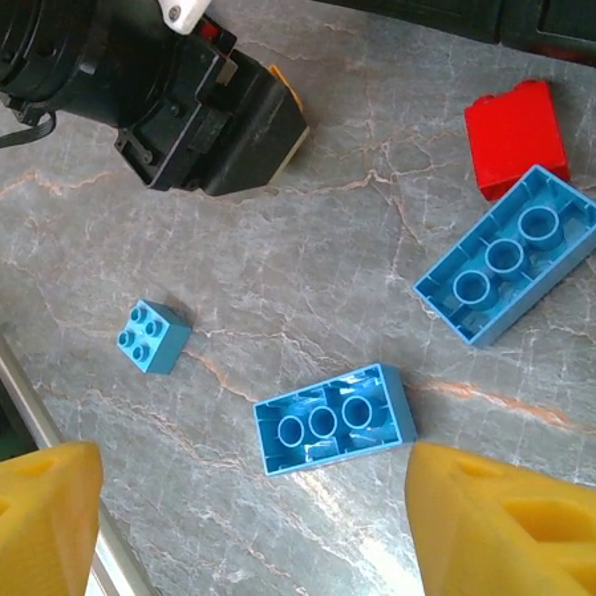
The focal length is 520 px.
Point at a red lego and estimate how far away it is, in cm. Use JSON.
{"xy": [511, 128], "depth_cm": 20.4}
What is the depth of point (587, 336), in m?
0.186
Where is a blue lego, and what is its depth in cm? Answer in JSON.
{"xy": [544, 227], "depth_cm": 19.0}
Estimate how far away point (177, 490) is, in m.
0.278
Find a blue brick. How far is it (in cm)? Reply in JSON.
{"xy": [155, 336], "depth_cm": 29.1}
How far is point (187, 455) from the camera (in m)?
0.279
